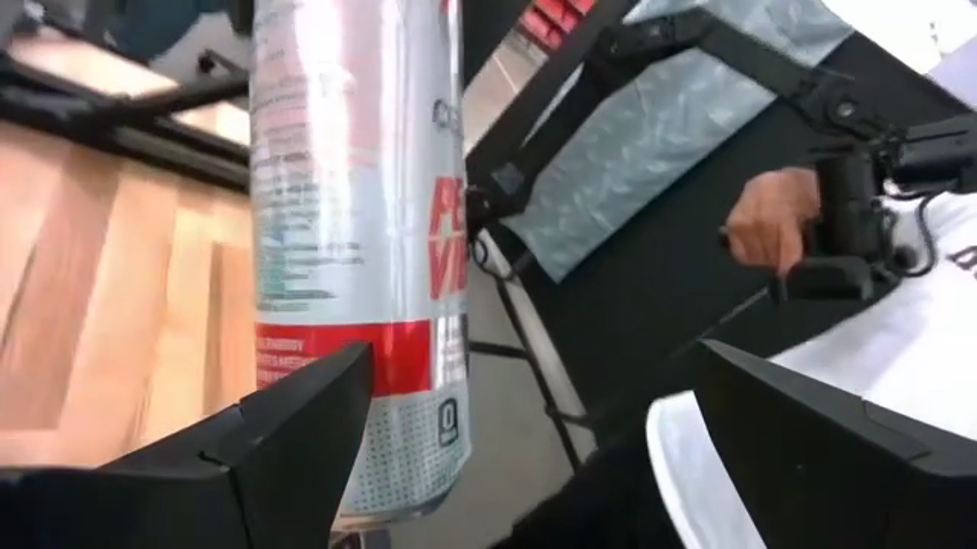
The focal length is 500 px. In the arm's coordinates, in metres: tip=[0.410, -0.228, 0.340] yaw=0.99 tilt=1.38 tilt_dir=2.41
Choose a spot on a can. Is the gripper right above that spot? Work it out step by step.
Can: at (359, 229)
Where the gripper would land: (425, 465)
Gap right in the picture ≈ -0.045 m
Gap up in the picture ≈ 0.029 m
Picture right, in the arm's axes = (cos(yaw), sin(yaw)) = (cos(0.99), sin(0.99)) = (0.549, 0.836)
Picture up, in the arm's axes = (-sin(yaw), cos(yaw)) = (-0.836, 0.549)
Move = gap right × picture right + gap up × picture up = -0.045 × (0.549, 0.836) + 0.029 × (-0.836, 0.549) = (-0.049, -0.022) m
Target = tip + move = (0.410, -0.228) + (-0.049, -0.022) = (0.361, -0.250) m
Distance to move = √((-0.049)² + (-0.022)²) = 0.054 m
Lined up (within 0.02 m)? 0.054 ≥ 0.02, so no
